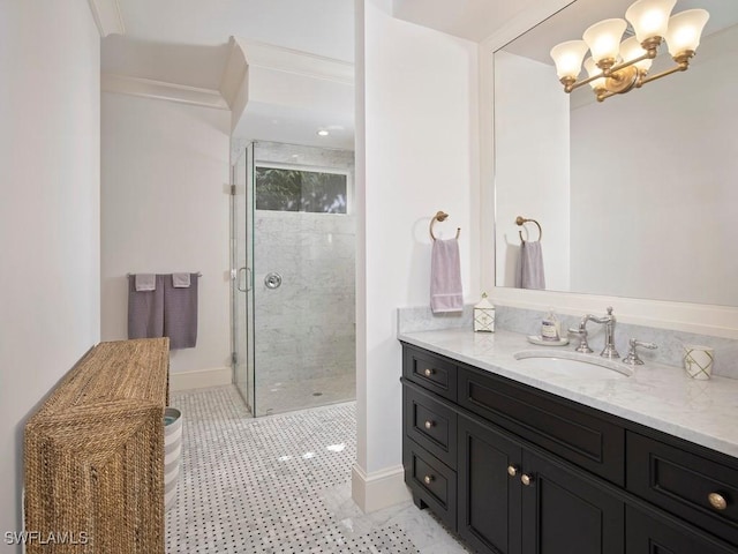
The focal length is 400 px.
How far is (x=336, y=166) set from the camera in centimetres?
389

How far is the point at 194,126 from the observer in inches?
143

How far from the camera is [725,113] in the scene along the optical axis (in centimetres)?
132

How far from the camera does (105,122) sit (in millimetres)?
3338

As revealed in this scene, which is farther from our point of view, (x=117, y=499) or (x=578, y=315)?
(x=578, y=315)

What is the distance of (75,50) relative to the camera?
175 centimetres

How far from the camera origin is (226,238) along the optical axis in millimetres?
3793

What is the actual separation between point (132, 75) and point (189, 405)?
9.12 feet

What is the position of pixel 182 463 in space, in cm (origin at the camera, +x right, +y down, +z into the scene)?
(-111, 111, 237)

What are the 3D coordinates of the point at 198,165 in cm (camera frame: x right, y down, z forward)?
(-157, -102, 366)

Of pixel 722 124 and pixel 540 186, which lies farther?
pixel 540 186

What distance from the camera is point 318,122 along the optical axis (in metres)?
3.25

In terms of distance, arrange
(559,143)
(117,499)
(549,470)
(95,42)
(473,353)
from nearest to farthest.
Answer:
1. (117,499)
2. (549,470)
3. (473,353)
4. (559,143)
5. (95,42)

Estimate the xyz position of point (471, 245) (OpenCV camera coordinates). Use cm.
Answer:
(58, -18, 226)

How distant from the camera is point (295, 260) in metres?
3.62

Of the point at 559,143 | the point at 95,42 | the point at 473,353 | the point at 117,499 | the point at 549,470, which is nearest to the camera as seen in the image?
the point at 117,499

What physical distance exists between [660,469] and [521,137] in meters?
1.64

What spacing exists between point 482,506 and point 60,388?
5.10ft

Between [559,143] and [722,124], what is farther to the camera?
[559,143]

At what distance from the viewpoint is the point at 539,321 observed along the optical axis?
6.33 ft

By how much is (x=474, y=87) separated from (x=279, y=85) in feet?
4.81

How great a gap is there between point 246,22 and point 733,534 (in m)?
3.16

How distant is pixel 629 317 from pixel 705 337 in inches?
10.0
